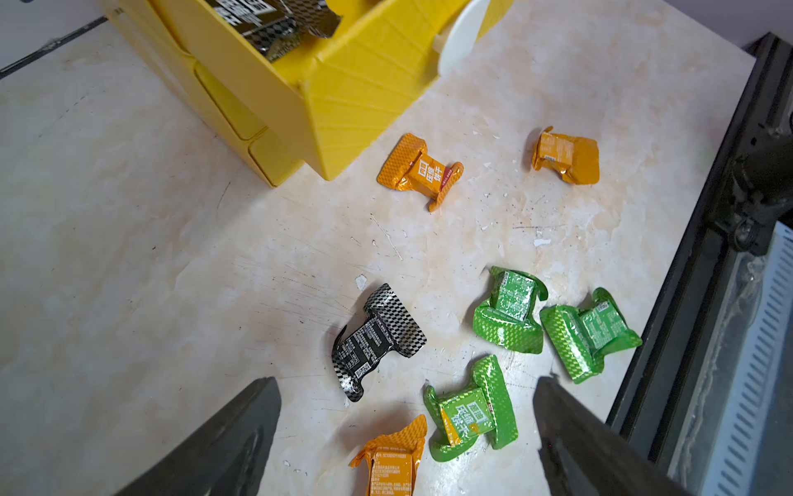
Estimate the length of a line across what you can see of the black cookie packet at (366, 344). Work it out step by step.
Real size ≈ 8.0 cm
Endpoints: (335, 371), (407, 312)
Apparent size = sqrt((407 - 335)^2 + (371 - 312)^2) = 93 px
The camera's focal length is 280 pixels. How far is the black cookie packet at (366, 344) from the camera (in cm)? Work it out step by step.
Depth = focal length * real size / apparent size = 280 * 8.0 / 93 = 24.1 cm
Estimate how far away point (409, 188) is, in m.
0.312
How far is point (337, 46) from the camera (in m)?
0.085
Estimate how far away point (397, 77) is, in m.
0.126
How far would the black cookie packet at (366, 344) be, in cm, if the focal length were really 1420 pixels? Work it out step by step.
Depth = focal length * real size / apparent size = 1420 * 8.0 / 93 = 122.2 cm
